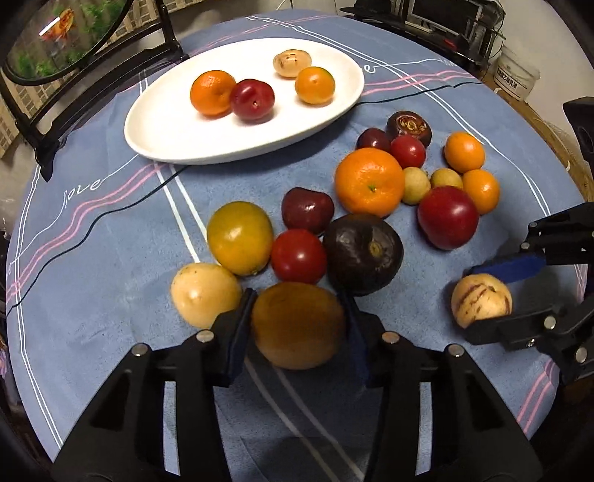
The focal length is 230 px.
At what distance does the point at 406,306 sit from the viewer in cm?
11.9

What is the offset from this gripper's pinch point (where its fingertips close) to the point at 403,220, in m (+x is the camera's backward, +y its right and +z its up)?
(-0.012, 0.073, 0.045)

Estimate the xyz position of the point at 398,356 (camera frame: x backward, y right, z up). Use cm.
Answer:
(-6.5, 3.5, -4.1)

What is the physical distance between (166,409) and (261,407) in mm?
63

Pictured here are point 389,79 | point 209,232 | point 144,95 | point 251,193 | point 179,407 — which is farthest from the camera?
point 389,79

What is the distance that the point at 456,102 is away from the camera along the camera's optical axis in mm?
207

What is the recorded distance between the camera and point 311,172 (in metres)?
0.164

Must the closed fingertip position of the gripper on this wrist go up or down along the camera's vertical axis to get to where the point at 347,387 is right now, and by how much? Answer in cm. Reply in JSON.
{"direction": "down", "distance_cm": 4.8}

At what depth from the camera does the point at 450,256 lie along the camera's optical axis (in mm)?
129

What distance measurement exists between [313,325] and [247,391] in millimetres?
61

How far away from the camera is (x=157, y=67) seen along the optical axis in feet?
1.023

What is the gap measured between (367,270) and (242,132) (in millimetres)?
151

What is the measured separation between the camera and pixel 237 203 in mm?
123

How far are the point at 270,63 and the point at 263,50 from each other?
35mm

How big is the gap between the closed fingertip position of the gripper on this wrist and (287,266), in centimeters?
2.7

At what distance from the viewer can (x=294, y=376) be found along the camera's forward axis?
0.345 feet

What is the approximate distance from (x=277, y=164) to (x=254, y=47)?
0.227m

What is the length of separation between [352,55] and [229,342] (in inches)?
14.62

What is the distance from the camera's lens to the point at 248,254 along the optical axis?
115mm

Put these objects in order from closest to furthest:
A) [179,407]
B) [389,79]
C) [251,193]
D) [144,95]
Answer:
[179,407]
[251,193]
[144,95]
[389,79]

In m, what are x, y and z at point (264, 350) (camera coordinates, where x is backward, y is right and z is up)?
(-0.094, -0.015, -0.052)

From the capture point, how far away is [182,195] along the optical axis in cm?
16.2

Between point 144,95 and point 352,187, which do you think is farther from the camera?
point 144,95

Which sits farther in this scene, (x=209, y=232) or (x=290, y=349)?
(x=209, y=232)

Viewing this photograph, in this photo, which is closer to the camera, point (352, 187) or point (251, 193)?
point (352, 187)

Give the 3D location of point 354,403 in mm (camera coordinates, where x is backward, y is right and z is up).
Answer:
(-97, 31, -92)

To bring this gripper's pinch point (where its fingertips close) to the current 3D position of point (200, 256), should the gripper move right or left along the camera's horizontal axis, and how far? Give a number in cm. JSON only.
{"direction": "left", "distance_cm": 6.3}
